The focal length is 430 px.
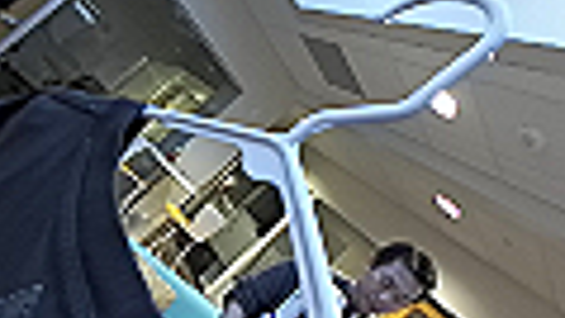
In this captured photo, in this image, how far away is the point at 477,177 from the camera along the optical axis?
2.99 meters

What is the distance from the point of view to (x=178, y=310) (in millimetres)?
1960

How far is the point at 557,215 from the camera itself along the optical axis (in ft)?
8.73

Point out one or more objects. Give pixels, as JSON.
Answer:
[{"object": "hanger", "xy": [296, 173]}, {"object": "person", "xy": [386, 282]}]

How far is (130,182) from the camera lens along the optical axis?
3.34m

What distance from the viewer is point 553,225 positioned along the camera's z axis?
264.0cm

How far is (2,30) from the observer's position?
3.13 meters
